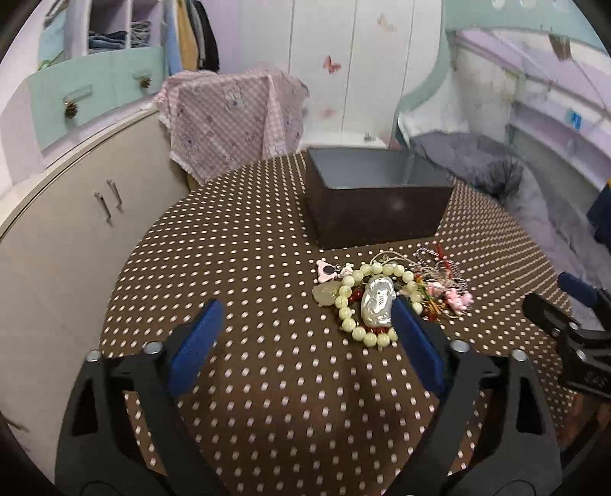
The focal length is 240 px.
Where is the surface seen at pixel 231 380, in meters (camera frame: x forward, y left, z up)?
(0.126, 0.048, -0.093)

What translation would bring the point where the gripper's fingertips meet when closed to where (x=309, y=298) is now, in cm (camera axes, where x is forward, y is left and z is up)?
(4.9, -0.3, -1.4)

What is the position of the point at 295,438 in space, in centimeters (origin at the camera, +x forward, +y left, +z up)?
(10.0, 0.7, -11.8)

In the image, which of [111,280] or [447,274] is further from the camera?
[111,280]

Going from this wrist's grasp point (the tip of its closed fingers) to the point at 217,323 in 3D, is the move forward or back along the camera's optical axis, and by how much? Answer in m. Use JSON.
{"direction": "back", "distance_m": 0.031}

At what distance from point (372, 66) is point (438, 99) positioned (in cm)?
54.2

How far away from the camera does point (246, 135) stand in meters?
0.84

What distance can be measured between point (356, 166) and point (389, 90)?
1511 millimetres

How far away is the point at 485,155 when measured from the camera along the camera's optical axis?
0.95 meters

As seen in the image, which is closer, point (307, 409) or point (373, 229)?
point (307, 409)

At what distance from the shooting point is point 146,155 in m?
0.68

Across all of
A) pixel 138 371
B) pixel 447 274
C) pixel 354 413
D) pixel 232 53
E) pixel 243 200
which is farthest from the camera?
pixel 232 53

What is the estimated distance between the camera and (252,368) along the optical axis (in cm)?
13.4

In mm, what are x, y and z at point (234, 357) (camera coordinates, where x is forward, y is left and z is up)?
(139, 49, -81)

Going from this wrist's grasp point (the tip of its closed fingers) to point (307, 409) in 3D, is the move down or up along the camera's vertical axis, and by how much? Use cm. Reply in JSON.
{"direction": "down", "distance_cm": 7.0}

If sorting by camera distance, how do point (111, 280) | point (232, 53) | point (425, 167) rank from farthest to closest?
point (232, 53) > point (111, 280) > point (425, 167)

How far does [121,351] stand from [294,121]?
1283 mm

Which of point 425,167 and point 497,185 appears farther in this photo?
point 497,185

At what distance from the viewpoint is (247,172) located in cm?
33.5

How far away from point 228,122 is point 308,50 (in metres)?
0.85

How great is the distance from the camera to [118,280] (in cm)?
17.4

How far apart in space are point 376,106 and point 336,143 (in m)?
0.45

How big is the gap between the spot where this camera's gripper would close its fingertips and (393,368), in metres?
0.08

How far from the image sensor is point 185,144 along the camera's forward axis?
85.3 cm

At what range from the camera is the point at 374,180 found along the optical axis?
194 mm

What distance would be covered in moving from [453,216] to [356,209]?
0.18 meters

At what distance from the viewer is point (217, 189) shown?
0.972ft
